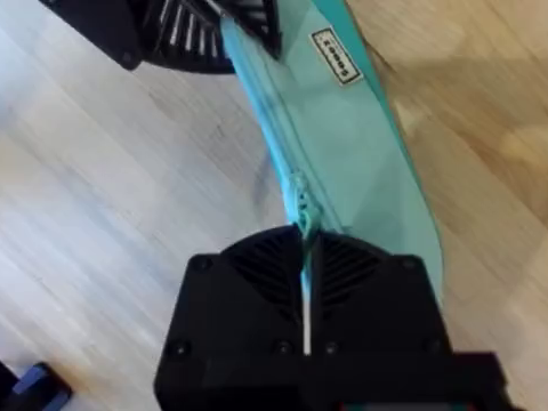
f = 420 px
[INFO] more remote of the spot at 354,160 and the spot at 8,283: The spot at 8,283.
[INFO] the pouch seen at 325,148 z distance from camera: 21.0 cm.
[INFO] the spot at 202,186 camera depth: 32.3 cm.
[INFO] farther one between the spot at 510,195 and the spot at 306,56: The spot at 510,195.
[INFO] the pouch seen at 325,148 ↔ the spot at 490,167 distance: 12.7 cm.
